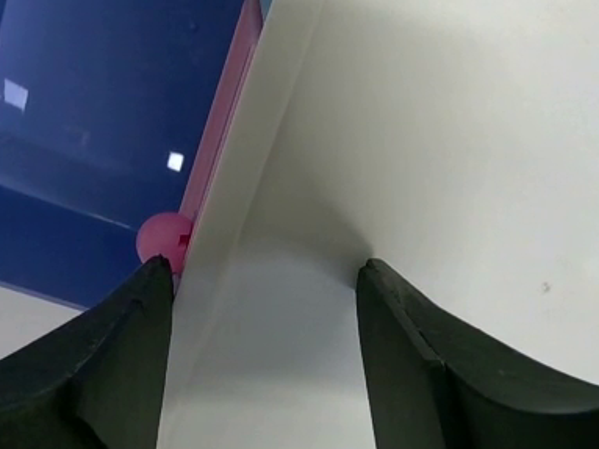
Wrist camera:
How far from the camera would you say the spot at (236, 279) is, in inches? The depth is 5.8 inches.
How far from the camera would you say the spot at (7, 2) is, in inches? The depth is 10.1 inches.
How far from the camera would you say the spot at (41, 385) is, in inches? The depth is 2.9 inches.
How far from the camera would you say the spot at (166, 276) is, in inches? The depth is 5.2 inches.
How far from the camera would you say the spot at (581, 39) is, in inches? The depth is 5.1 inches.
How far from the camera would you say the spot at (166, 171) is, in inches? The depth is 11.9 inches.
